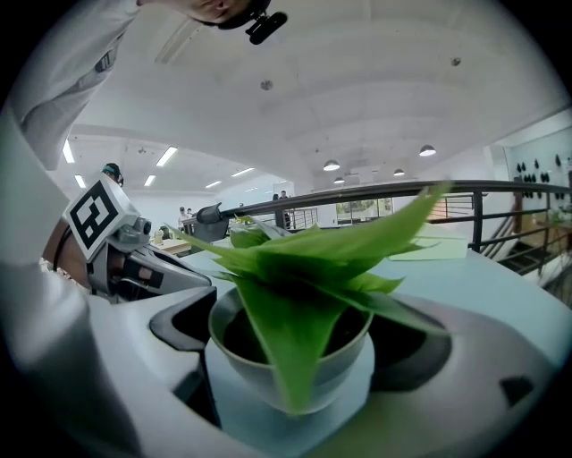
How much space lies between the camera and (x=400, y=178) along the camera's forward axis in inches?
205.02

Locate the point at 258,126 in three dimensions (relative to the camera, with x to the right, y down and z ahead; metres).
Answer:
(-0.822, -2.552, 2.999)

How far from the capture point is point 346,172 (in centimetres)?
616.1

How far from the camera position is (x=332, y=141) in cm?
434.5

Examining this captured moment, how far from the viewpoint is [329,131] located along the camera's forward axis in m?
3.805

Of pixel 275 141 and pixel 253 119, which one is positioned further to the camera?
pixel 275 141

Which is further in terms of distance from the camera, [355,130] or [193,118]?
[355,130]

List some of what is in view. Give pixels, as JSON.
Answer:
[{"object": "pot", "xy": [343, 366]}]

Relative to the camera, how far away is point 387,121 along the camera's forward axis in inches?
115.68

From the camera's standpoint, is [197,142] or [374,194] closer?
[374,194]

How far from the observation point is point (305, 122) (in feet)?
11.049

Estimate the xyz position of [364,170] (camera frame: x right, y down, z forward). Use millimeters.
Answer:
(3445, -2548, 5599)

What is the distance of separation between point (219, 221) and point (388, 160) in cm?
715.2

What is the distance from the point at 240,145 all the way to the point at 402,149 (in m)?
6.213

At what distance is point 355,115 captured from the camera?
9.782ft

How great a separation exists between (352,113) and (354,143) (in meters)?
1.613

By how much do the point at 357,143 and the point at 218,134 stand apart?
4.678 meters

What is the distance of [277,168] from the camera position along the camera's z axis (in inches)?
161.08
